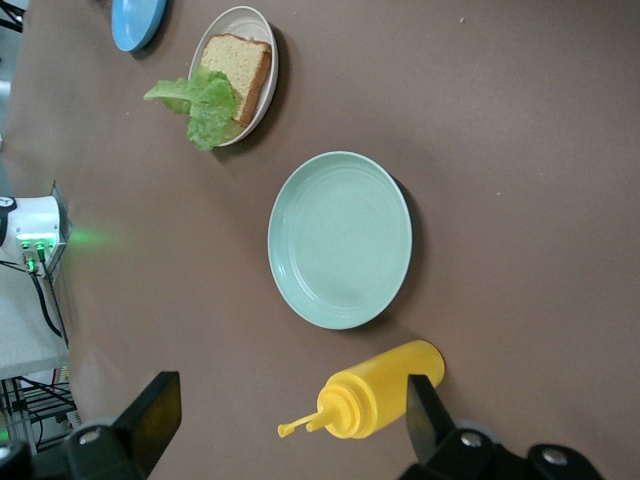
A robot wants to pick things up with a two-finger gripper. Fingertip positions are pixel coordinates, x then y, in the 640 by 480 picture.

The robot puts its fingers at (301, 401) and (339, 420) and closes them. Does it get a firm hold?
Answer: No

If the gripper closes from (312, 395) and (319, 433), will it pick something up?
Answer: Yes

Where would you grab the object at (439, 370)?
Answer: [[315, 392], [324, 435]]

